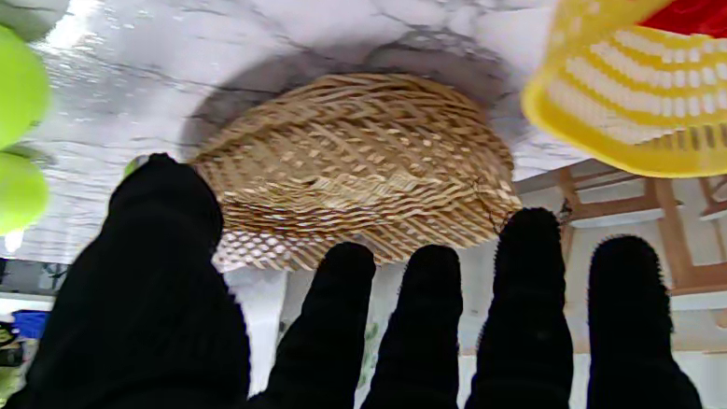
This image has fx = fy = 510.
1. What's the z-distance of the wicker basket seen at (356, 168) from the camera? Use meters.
Roughly 0.259 meters.
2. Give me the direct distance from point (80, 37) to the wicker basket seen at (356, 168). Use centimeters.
Roughly 16.0 centimeters.
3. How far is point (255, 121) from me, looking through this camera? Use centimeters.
Roughly 29.1 centimeters.
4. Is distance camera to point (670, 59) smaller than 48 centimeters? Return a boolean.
True
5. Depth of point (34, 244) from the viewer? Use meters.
Roughly 0.755 meters.
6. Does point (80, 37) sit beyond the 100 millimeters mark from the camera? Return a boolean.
True
